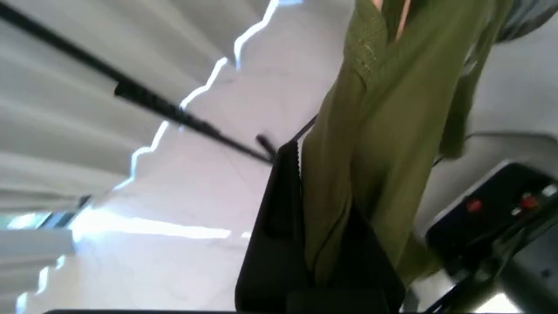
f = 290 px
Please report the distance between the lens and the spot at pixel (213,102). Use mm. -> 1374
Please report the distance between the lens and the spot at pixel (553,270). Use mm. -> 239
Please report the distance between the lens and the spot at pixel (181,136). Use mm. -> 1396
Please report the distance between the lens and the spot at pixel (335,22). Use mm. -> 1206
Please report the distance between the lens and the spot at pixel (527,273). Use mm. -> 243
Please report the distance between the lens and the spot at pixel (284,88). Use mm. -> 1233
